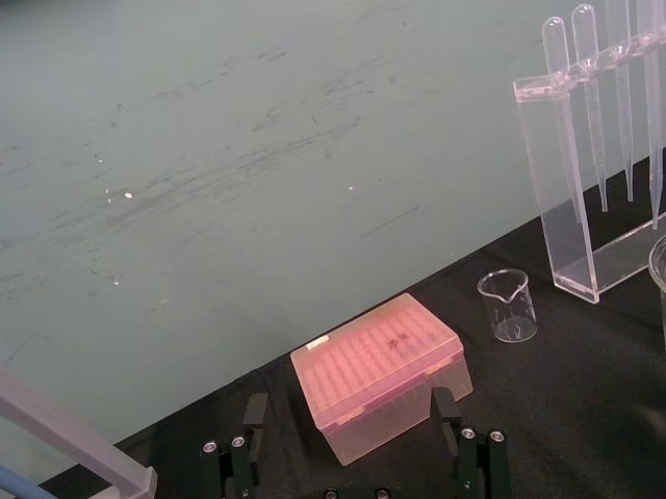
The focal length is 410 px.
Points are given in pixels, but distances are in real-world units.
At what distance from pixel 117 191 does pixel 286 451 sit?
42.3cm

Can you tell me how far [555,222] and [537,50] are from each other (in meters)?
0.52

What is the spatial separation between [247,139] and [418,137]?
276 mm

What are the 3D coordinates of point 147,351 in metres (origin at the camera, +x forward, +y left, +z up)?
(0.646, 0.298, -0.161)

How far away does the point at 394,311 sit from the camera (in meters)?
0.35

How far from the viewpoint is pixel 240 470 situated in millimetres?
134

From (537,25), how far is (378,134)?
1.088 ft

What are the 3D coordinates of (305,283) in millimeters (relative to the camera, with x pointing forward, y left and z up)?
(691, 52, -56)

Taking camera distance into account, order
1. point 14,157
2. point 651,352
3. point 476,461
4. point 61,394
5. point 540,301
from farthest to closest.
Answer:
point 61,394, point 14,157, point 540,301, point 651,352, point 476,461

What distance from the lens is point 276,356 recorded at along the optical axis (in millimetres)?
698

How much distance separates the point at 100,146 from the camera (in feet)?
1.78

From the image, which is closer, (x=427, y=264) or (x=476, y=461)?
(x=476, y=461)

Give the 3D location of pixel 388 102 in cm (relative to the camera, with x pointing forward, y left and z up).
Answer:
(64.2, -8.1, 23.0)

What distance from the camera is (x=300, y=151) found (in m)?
0.62

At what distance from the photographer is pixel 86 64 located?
1.684 ft

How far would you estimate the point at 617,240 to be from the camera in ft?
1.09

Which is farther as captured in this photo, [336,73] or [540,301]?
[336,73]

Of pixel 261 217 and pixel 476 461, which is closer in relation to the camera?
pixel 476 461

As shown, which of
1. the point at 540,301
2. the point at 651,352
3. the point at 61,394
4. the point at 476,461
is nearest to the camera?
the point at 476,461

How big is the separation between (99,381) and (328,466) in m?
0.49

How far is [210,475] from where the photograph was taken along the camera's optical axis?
5.22 inches

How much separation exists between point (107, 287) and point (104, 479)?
0.29m

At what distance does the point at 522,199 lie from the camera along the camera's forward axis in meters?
0.77
